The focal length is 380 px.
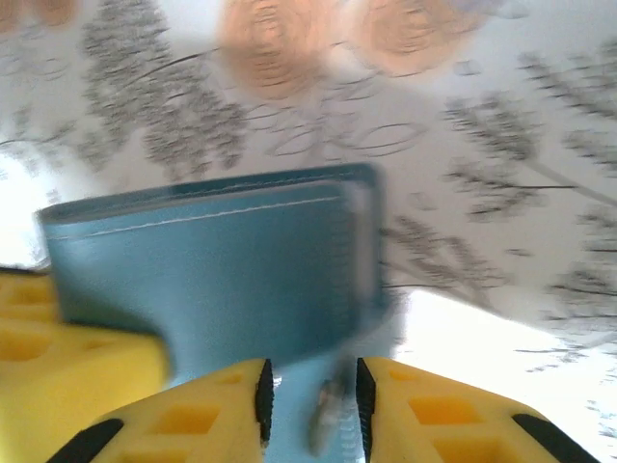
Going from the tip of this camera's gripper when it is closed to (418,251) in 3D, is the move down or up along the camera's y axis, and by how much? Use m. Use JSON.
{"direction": "up", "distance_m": 0.030}

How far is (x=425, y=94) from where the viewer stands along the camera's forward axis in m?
0.103

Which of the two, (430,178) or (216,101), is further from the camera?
(216,101)

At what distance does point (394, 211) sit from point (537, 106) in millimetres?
45

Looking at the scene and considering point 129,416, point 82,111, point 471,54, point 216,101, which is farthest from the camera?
point 82,111

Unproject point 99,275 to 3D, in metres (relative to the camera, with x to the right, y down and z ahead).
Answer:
(-0.053, 0.011, 0.094)

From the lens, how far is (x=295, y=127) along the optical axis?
0.121 m

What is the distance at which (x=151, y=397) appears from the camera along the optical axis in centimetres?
7.0

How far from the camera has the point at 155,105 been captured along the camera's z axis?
0.143 meters

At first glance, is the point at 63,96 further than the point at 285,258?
Yes

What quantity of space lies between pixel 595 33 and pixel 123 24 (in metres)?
0.150

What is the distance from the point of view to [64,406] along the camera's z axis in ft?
0.241

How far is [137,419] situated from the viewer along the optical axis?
0.063 metres

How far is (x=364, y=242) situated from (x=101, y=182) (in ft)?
0.405

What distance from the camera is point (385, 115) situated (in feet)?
0.356

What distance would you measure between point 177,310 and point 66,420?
3.3 cm

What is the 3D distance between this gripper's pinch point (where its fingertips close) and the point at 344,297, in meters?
0.024

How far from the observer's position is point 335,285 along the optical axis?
0.107 meters

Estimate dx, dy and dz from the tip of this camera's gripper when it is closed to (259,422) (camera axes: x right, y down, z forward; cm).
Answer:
(-1.1, 0.2, -2.0)

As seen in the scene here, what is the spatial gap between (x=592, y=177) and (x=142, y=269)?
0.375 ft

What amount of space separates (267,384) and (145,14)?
0.439 feet

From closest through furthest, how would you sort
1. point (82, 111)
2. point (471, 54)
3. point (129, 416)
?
point (129, 416), point (471, 54), point (82, 111)

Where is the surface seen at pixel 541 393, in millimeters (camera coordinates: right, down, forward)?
(67, 47, 108)

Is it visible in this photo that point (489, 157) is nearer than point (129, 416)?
No

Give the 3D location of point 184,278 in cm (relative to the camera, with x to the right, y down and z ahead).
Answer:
(-3.3, 1.2, 9.8)

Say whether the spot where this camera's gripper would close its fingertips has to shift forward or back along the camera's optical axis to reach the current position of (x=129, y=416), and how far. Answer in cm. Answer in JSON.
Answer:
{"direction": "back", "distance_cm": 3.0}

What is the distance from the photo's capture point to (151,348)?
0.095 metres
